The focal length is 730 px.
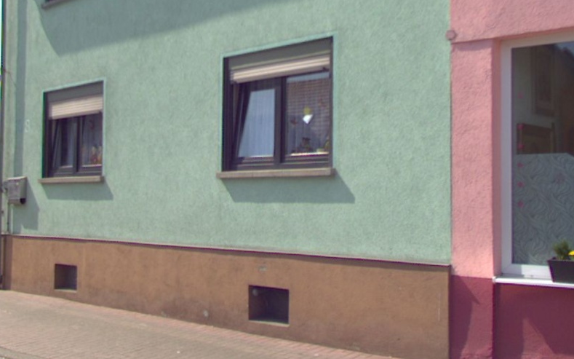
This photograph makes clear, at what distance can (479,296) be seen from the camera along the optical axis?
631 cm

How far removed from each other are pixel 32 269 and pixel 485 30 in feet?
24.6

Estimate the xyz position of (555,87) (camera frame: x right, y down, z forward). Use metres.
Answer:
(2.43, -0.82, 6.97)

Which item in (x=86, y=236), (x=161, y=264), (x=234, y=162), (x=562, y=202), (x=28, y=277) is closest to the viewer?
(x=562, y=202)

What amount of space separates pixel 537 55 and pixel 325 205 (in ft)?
7.70

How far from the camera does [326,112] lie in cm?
786

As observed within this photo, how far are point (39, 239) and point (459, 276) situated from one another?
676 centimetres

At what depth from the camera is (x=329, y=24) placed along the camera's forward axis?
24.1 feet

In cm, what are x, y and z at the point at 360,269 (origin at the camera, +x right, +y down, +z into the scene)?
(68, 83, 701)

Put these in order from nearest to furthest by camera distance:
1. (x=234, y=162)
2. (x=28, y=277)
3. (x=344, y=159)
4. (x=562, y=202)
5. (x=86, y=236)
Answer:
(x=562, y=202)
(x=344, y=159)
(x=234, y=162)
(x=86, y=236)
(x=28, y=277)

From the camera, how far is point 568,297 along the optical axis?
6.01 metres

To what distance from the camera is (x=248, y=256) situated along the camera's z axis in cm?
790

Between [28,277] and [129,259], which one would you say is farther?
[28,277]

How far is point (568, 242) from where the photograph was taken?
6.19 meters

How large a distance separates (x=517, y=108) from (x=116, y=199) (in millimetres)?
5330

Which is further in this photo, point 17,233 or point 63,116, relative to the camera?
point 17,233

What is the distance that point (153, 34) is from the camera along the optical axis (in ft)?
30.0

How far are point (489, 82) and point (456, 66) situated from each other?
1.09 ft

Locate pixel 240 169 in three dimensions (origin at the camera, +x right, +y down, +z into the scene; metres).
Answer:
(-0.54, -0.11, 8.15)

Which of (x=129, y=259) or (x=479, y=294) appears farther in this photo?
(x=129, y=259)

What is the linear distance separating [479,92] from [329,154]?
173 cm

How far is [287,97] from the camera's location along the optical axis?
8.24m

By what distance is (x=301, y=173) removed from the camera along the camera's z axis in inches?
294
